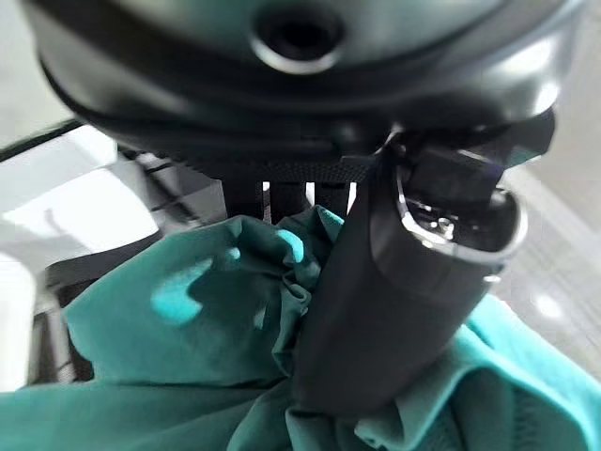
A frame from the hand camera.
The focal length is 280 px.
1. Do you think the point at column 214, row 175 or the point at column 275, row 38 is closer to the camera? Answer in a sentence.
Pretty sure it's the point at column 275, row 38.
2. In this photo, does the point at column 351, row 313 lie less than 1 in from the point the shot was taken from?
No.
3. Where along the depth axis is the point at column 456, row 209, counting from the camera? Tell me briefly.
Depth: 2.4 in.
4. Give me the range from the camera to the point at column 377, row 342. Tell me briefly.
Around 2.7 in.
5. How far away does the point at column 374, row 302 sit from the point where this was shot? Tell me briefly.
About 2.5 in from the camera.
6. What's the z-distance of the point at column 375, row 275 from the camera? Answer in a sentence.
That's 2.4 in.
